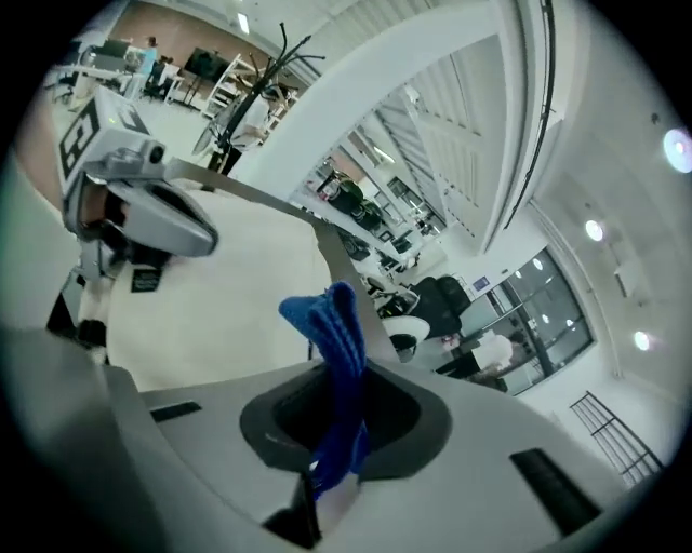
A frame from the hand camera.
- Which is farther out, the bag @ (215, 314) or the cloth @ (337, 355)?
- The bag.
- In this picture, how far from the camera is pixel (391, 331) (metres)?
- 0.898 m.
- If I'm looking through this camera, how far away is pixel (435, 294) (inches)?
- 47.8 in.
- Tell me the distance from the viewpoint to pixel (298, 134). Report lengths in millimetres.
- 537 mm.
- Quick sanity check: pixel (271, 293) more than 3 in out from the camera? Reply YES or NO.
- YES.
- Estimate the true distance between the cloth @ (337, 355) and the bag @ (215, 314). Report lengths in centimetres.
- 13.9 cm.
